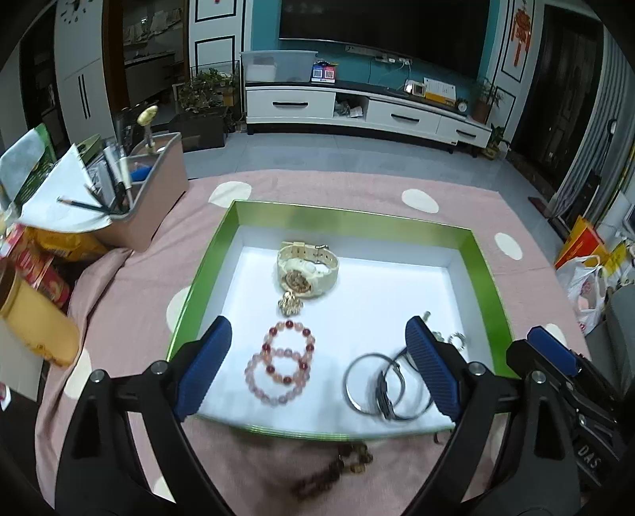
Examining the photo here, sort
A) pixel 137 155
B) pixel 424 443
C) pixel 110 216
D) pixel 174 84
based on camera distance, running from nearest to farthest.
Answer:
pixel 424 443 → pixel 110 216 → pixel 137 155 → pixel 174 84

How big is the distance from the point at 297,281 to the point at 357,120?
5.444ft

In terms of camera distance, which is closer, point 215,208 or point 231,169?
point 215,208

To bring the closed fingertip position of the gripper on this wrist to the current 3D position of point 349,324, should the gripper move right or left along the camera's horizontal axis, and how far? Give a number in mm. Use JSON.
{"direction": "right", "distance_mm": 33}

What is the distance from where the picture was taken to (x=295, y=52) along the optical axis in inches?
45.51

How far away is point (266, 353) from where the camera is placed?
207 millimetres

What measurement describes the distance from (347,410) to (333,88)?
1.698 meters

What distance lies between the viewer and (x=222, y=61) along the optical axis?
1.318 metres

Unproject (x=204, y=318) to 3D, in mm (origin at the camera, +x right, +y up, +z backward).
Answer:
(-98, -58, -190)

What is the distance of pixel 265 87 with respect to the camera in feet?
4.278

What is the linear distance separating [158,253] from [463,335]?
392mm

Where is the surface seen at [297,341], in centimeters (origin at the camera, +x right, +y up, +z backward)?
(-1.9, -8.6, -22.0)

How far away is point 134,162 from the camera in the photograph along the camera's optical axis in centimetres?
28.5

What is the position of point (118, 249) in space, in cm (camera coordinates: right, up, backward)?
(-27.5, 0.3, -25.3)

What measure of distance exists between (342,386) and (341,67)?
6.622 ft

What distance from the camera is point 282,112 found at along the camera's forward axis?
1.461 m

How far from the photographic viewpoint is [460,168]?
5.285 ft

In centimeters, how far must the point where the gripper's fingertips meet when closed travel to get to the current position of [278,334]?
11.0

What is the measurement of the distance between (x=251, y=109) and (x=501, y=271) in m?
1.666

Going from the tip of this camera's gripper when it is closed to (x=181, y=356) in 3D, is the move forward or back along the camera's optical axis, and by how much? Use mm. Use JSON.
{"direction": "back", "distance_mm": 55}

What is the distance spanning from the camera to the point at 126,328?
20.2 cm

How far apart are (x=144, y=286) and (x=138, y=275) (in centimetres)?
2.3

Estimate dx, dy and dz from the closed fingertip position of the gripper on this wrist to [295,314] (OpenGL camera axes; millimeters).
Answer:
(-22, -29, -112)

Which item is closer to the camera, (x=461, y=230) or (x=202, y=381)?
(x=202, y=381)

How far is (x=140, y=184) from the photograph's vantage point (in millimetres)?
255

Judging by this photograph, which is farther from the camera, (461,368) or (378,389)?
(378,389)

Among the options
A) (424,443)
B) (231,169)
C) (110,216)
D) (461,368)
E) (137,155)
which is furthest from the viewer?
(231,169)
